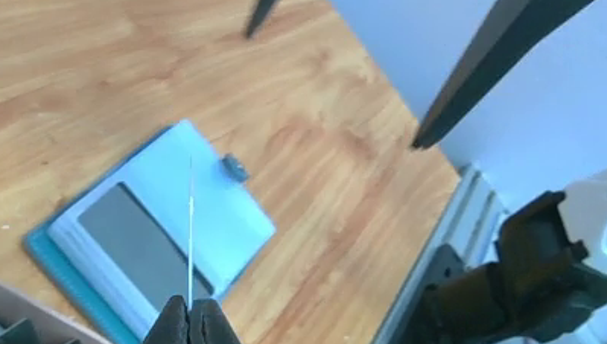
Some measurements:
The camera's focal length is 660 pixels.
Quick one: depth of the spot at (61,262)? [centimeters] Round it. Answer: 32
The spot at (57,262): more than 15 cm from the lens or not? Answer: yes
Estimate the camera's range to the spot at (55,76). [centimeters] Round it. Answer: 39
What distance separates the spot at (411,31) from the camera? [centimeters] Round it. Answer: 83
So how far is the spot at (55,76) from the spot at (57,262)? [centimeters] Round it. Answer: 13
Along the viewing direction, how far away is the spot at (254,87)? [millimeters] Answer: 563
